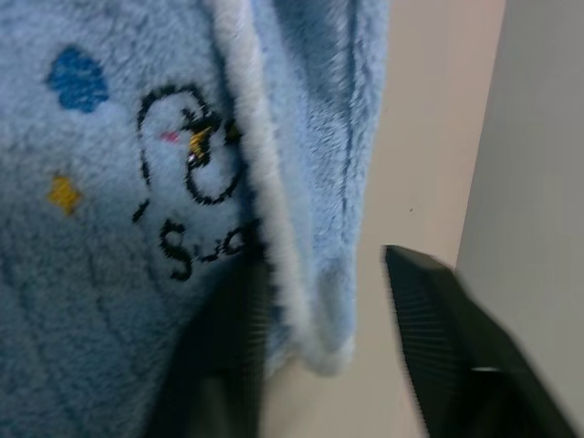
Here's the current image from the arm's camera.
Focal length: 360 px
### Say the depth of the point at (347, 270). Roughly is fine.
11 cm from the camera.

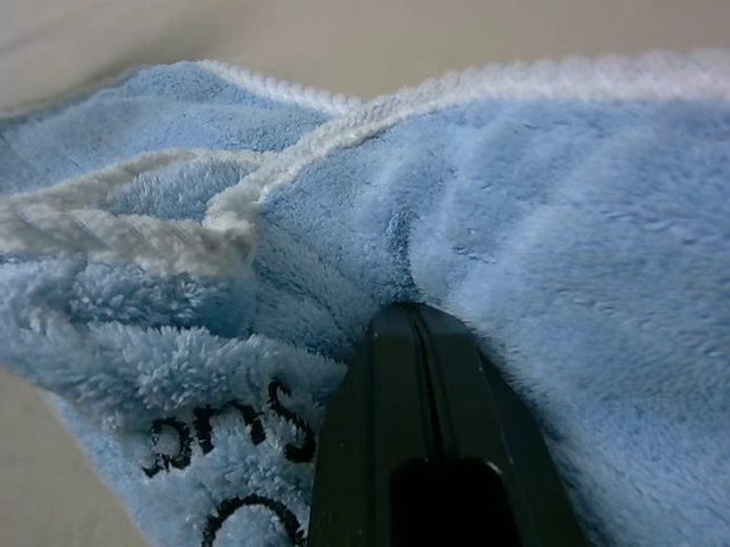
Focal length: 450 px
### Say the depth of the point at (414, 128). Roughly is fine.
10 cm from the camera.

